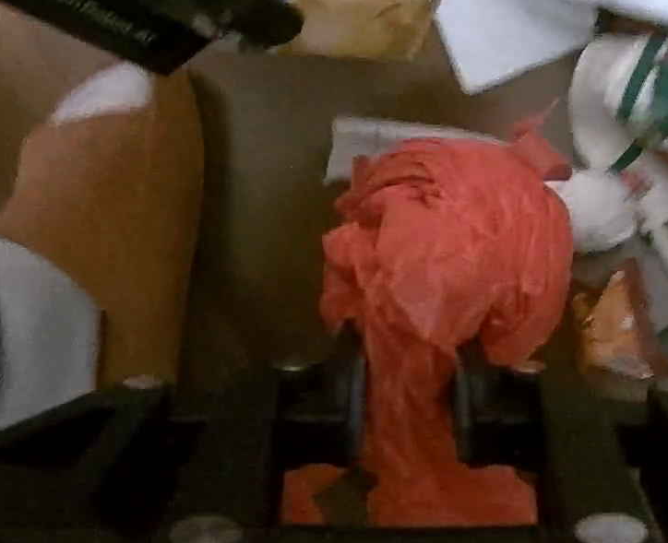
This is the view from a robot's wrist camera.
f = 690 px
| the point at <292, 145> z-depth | 34.6 centimeters |
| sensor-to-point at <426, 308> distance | 11.9 centimeters |
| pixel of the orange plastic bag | <445, 248> |
